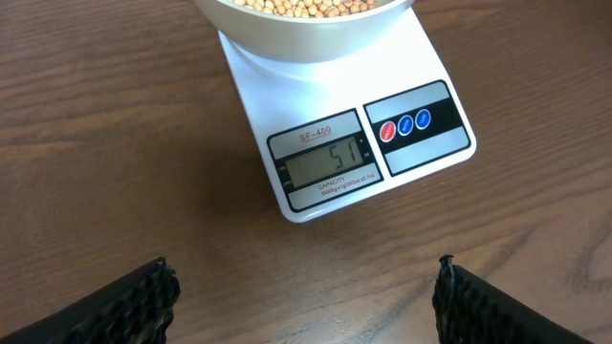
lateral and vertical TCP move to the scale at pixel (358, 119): right by 3.6 cm, then up by 0.8 cm
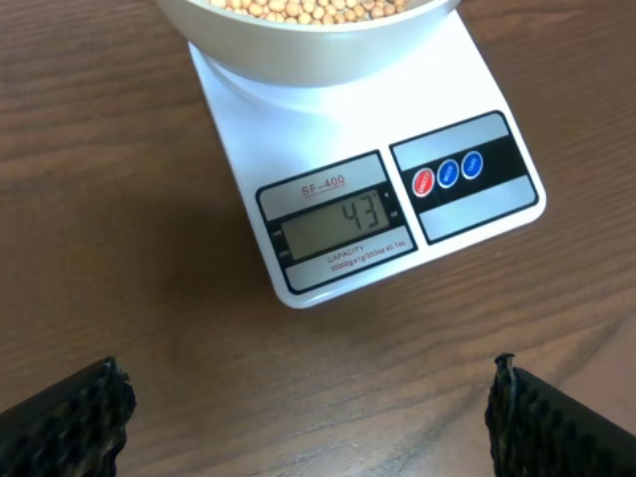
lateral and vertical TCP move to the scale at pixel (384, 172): right by 3.7 cm, then up by 0.6 cm
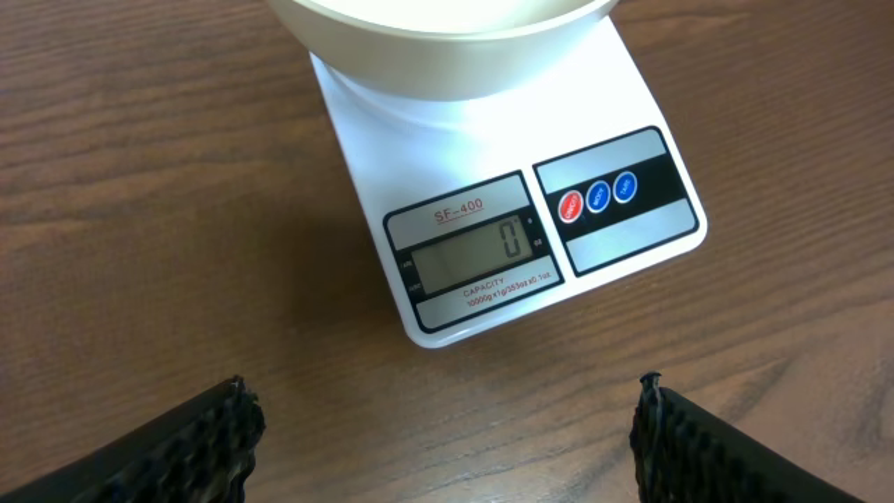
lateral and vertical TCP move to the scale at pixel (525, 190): right by 3.5 cm, then up by 0.6 cm
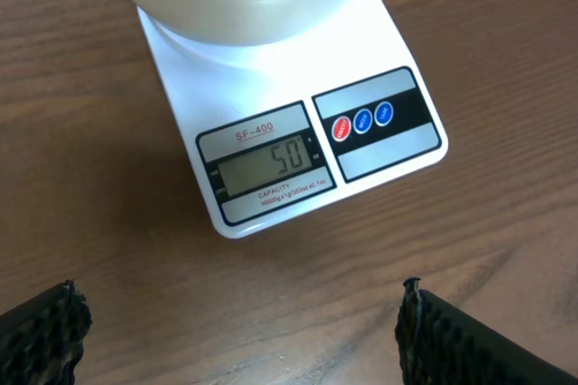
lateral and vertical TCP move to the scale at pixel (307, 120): right by 3.7 cm, then up by 0.6 cm
